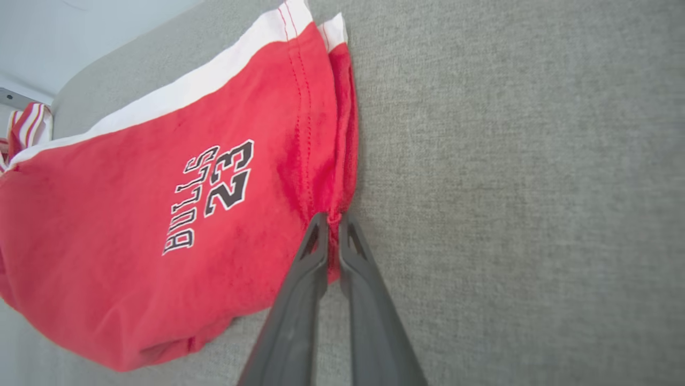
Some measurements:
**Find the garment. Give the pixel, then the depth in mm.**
(160,224), 131 mm

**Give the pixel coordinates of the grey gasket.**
I don't see any grey gasket in this image.

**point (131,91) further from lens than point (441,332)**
Yes.

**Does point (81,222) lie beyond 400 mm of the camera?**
No.

